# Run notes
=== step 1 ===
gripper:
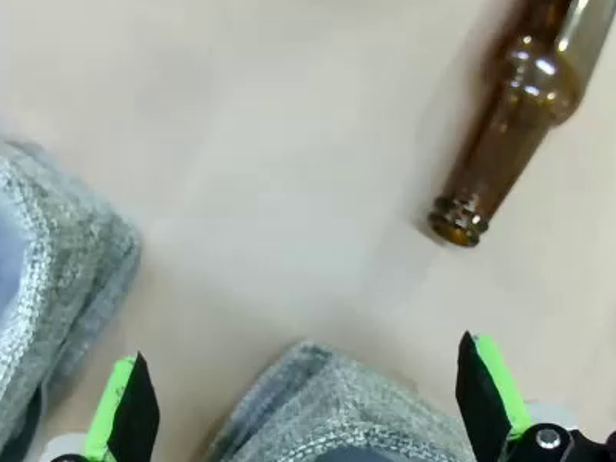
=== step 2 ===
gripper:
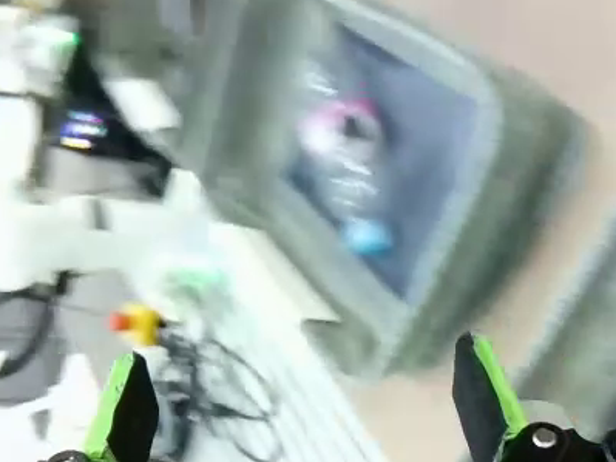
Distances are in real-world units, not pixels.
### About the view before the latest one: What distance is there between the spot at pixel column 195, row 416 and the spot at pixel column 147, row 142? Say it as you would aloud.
one hundred twenty-seven millimetres

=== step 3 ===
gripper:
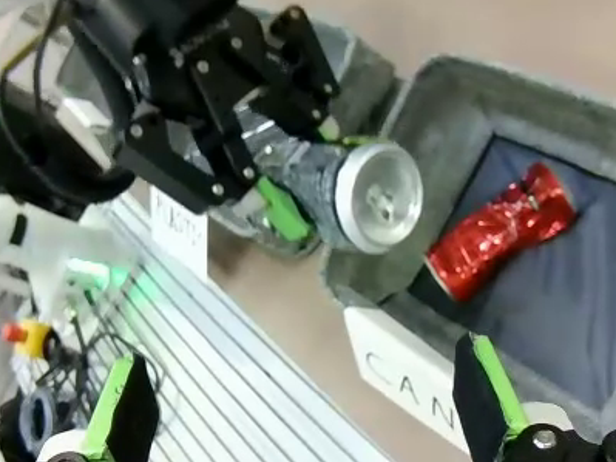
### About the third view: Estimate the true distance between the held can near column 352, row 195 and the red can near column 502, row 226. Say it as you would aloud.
two hundred ten millimetres

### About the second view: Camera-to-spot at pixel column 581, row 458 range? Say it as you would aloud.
ninety-two millimetres

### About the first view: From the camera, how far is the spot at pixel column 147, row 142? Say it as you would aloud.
two hundred fifty-three millimetres

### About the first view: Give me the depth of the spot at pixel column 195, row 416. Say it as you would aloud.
two hundred thirty-six millimetres

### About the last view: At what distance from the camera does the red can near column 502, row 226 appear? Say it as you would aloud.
four hundred twenty-two millimetres

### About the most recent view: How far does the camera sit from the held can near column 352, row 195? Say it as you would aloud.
two hundred fifty-eight millimetres

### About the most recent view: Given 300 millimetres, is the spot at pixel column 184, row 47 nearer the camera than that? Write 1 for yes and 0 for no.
1

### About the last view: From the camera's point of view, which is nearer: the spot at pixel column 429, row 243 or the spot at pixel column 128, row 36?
the spot at pixel column 128, row 36

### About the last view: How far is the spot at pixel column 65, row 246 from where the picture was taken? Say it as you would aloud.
nine hundred forty-four millimetres

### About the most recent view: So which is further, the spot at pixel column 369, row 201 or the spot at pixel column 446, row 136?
the spot at pixel column 446, row 136

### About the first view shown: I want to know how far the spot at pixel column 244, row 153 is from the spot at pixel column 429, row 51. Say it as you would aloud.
one hundred four millimetres

